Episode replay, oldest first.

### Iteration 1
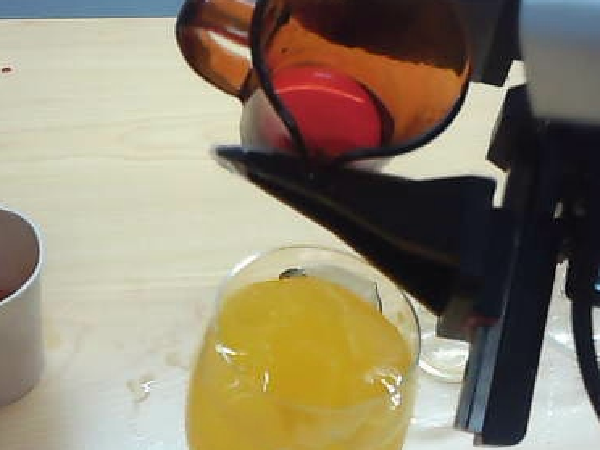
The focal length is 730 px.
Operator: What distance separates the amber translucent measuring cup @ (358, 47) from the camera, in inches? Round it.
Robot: approximately 8 inches
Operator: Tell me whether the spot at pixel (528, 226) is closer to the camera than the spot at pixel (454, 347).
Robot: yes

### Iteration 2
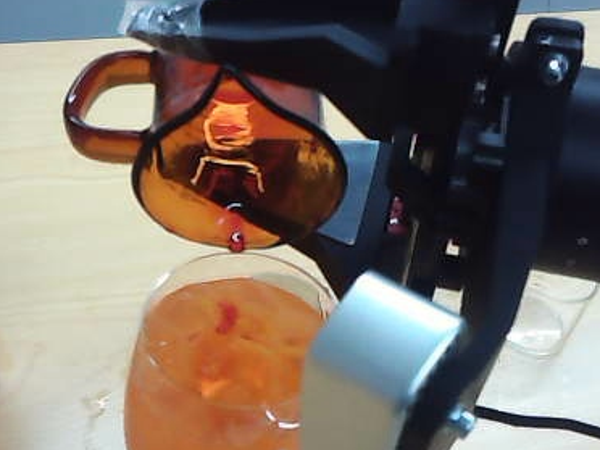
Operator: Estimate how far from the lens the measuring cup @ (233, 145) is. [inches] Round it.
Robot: approximately 8 inches
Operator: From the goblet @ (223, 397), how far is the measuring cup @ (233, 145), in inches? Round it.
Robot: approximately 3 inches
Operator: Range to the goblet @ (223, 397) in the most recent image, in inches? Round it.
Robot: approximately 9 inches
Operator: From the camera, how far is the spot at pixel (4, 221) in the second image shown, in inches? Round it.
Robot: approximately 21 inches
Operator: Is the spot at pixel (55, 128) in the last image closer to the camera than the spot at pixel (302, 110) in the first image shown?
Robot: no
